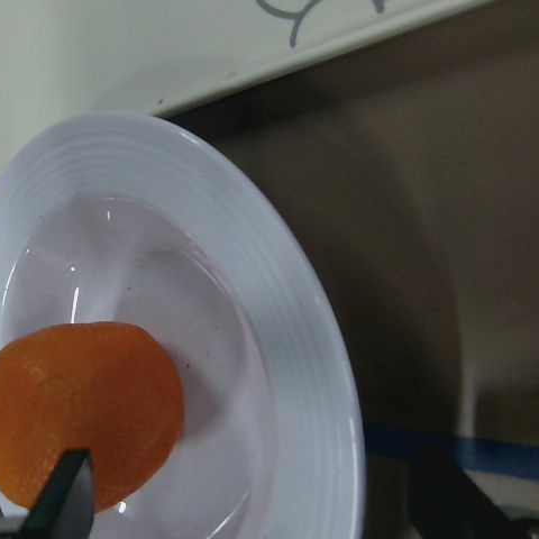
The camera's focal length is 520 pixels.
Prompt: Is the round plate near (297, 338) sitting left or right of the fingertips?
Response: right

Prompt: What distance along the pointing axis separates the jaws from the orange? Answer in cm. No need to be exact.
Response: 1

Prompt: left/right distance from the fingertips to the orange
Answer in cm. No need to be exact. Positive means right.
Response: -5

